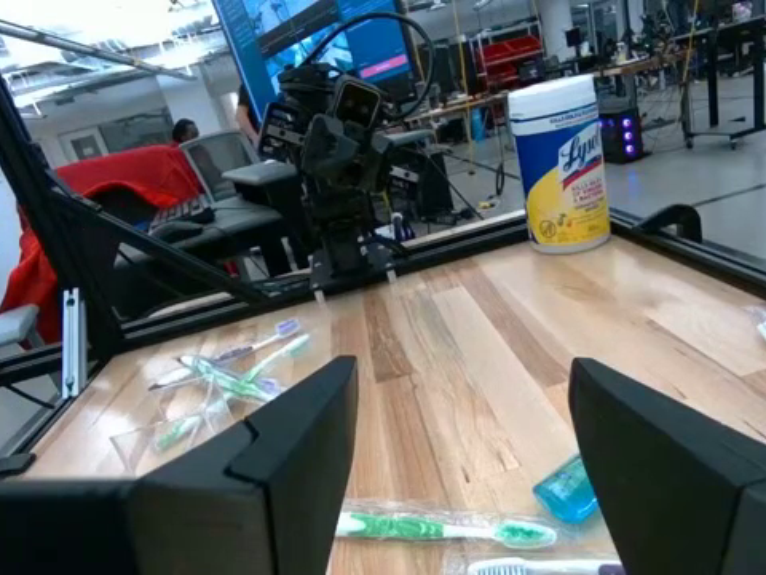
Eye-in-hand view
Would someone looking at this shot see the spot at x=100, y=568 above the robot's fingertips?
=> No.
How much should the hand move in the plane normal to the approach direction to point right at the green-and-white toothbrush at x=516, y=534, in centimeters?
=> Right: 4.7 cm, down: 17.8 cm.
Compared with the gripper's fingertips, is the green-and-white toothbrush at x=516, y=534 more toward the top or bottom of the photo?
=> Bottom.
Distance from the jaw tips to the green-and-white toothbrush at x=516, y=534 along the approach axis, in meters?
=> 0.131 m.
